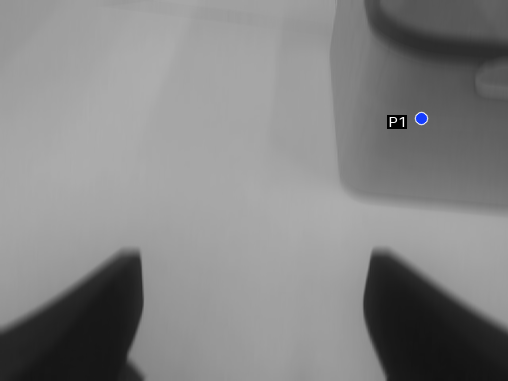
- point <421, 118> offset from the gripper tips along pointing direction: 22.9 centimetres
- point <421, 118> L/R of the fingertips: Right
